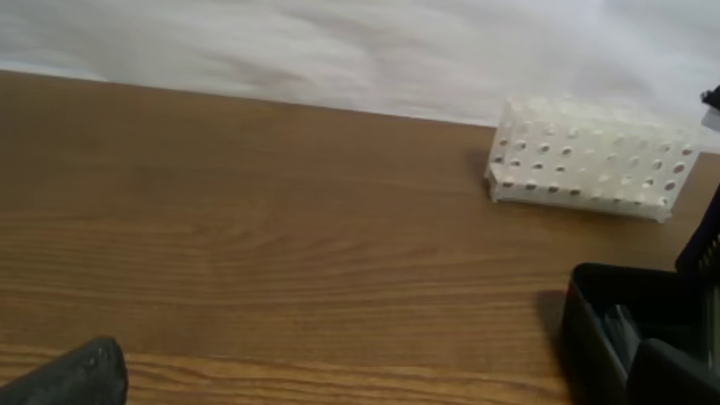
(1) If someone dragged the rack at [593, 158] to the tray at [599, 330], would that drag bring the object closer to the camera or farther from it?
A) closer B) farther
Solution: A) closer
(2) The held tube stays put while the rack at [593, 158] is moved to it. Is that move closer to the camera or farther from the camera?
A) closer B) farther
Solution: A) closer
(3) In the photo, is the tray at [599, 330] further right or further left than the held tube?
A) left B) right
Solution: A) left
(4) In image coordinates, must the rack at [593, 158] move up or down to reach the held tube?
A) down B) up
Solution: A) down
